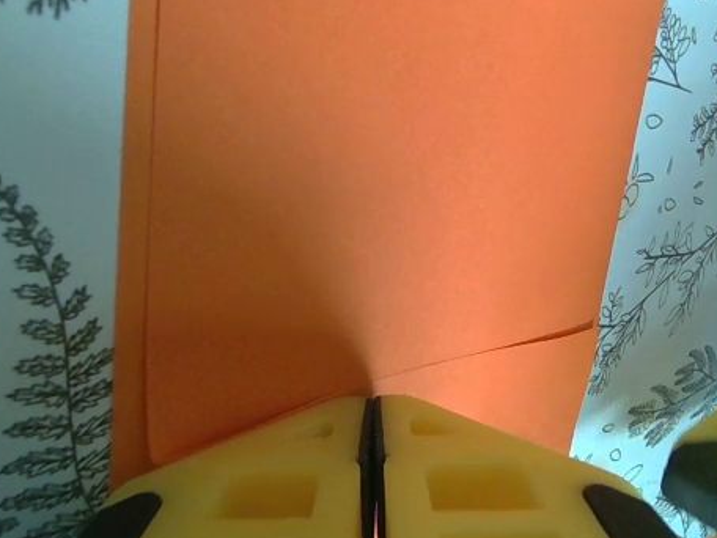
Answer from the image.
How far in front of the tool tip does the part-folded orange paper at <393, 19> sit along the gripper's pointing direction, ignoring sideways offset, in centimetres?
1.2 centimetres
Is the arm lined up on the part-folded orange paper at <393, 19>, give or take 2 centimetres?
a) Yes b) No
b
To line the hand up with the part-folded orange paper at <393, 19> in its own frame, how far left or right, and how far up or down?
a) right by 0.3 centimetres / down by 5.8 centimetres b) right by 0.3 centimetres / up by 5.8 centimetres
b
